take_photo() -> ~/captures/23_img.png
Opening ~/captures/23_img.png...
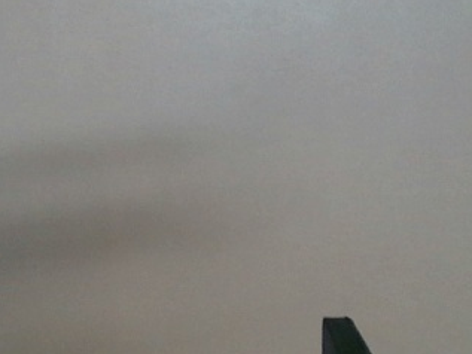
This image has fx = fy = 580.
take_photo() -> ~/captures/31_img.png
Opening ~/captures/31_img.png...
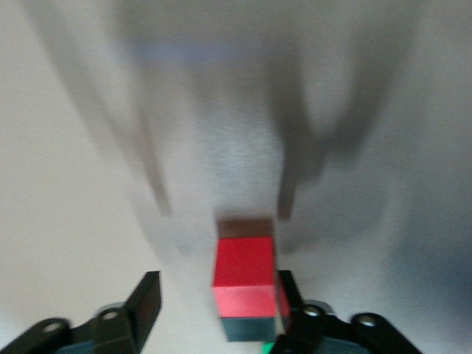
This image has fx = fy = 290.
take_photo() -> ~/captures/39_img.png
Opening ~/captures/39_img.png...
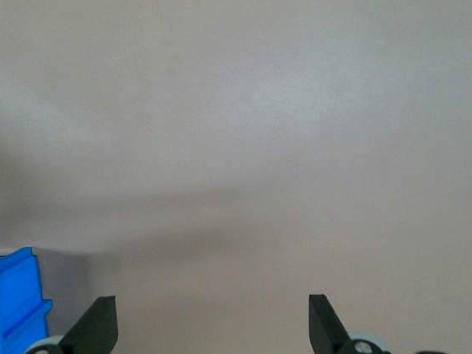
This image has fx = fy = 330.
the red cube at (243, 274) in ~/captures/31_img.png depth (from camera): 6.4 inches
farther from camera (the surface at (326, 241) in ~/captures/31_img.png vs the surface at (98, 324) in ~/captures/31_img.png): the surface at (326, 241) in ~/captures/31_img.png
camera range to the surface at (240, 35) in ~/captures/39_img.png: 23.6 inches
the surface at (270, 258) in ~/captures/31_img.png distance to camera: 6.7 inches
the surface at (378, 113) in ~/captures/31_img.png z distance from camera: 5.1 inches
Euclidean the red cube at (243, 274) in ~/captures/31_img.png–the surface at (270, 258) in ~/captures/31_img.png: 0.8 inches
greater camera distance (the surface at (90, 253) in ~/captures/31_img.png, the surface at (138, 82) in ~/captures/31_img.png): the surface at (90, 253) in ~/captures/31_img.png
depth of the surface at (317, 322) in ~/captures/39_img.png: 5.3 inches
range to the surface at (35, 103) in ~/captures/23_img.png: 24.1 inches
